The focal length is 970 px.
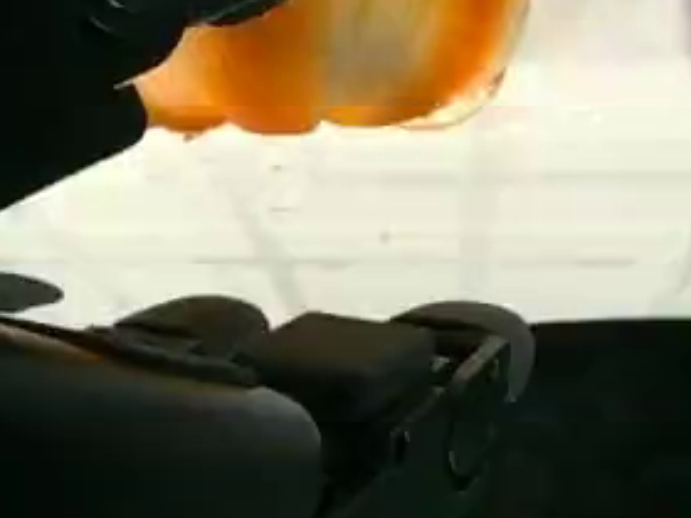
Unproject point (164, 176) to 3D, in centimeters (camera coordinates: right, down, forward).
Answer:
(-6.6, -3.0, 35.0)

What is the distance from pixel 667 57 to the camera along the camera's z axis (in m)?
0.255

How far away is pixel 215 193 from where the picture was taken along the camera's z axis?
36.3 cm

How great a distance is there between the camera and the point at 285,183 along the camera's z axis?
0.352 meters

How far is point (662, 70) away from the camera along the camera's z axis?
26.1 cm

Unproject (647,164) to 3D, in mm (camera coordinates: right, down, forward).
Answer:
(100, -32, 320)

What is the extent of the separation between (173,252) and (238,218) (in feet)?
0.189

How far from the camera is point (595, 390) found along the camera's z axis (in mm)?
814

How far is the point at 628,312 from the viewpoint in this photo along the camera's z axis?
1.587 ft

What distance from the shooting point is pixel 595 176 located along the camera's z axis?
33.1cm

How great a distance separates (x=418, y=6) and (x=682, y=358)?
0.684 meters

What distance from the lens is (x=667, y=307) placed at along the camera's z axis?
47.1cm

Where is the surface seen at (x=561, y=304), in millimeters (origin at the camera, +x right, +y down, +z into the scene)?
(105, 22, 476)

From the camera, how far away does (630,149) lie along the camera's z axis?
12.21 inches
